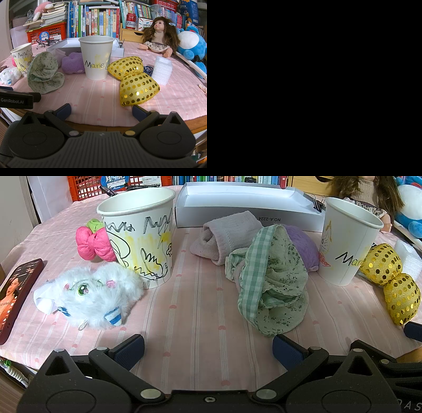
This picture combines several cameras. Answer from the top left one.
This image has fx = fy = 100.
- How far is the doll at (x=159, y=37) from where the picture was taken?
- Around 41 cm.
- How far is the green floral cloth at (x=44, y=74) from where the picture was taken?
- Around 18 cm.
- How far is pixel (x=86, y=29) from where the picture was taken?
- Around 59 cm.
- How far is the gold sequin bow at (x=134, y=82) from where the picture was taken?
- Around 15 cm.
